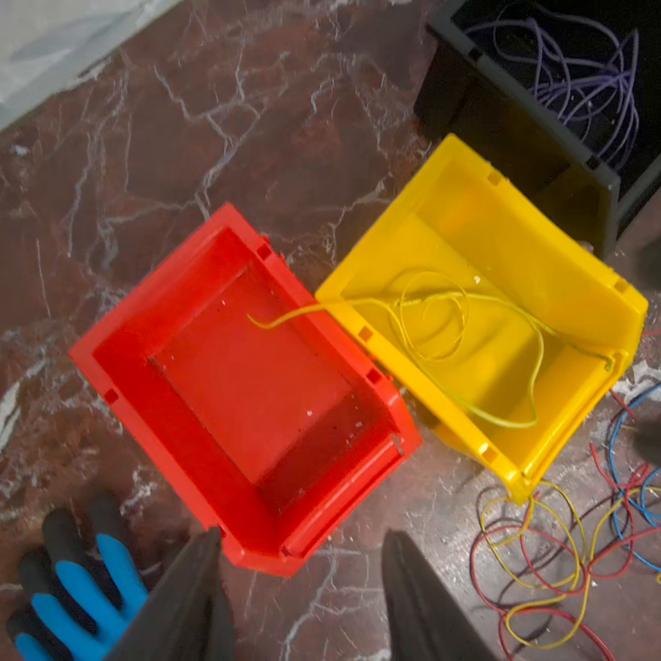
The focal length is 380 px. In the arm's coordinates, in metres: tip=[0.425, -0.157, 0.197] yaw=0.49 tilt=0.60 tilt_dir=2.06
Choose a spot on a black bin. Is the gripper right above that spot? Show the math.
Black bin: at (476, 102)
Where the gripper would land: (300, 446)
Offset right in the picture ≈ 0.115 m
Offset up in the picture ≈ 0.209 m
Picture right, in the arm's axes = (cos(yaw), sin(yaw)) = (cos(0.49), sin(0.49)) = (0.882, 0.471)
Picture up, in the arm's axes = (-sin(yaw), cos(yaw)) = (-0.471, 0.882)
Move = offset right × picture right + offset up × picture up = 0.115 × (0.882, 0.471) + 0.209 × (-0.471, 0.882) = (0.003, 0.239) m
Target = tip + move = (0.425, -0.157) + (0.003, 0.239) = (0.428, 0.082) m
Length of the move = √(0.003² + 0.239²) = 0.239 m
Lined up (within 0.02 m)? 0.239 ≥ 0.02, so no
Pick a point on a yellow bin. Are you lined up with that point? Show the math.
Yellow bin: at (460, 233)
Where the gripper would land: (300, 446)
Offset right in the picture ≈ 0.116 m
Offset up in the picture ≈ 0.140 m
Picture right, in the arm's axes = (cos(yaw), sin(yaw)) = (cos(0.49), sin(0.49)) = (0.882, 0.471)
Picture up, in the arm's axes = (-sin(yaw), cos(yaw)) = (-0.471, 0.882)
Move = offset right × picture right + offset up × picture up = 0.116 × (0.882, 0.471) + 0.140 × (-0.471, 0.882) = (0.036, 0.178) m
Target = tip + move = (0.425, -0.157) + (0.036, 0.178) = (0.461, 0.021) m
Length of the move = √(0.036² + 0.178²) = 0.182 m
Lined up (within 0.02 m)? 0.182 ≥ 0.02, so no
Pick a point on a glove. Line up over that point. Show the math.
Glove: at (88, 596)
Where the gripper would land: (300, 446)
Offset right in the picture ≈ -0.138 m
Offset up in the picture ≈ -0.084 m
Picture right, in the arm's axes = (cos(yaw), sin(yaw)) = (cos(0.49), sin(0.49)) = (0.882, 0.471)
Picture up, in the arm's axes = (-sin(yaw), cos(yaw)) = (-0.471, 0.882)
Move = offset right × picture right + offset up × picture up = -0.138 × (0.882, 0.471) + (-0.084) × (-0.471, 0.882) = (-0.082, -0.139) m
Target = tip + move = (0.425, -0.157) + (-0.082, -0.139) = (0.343, -0.296) m
Length of the move = √((-0.082)² + (-0.139)²) = 0.161 m
Lined up before moving (within 0.02 m)? 0.161 ≥ 0.02, so no
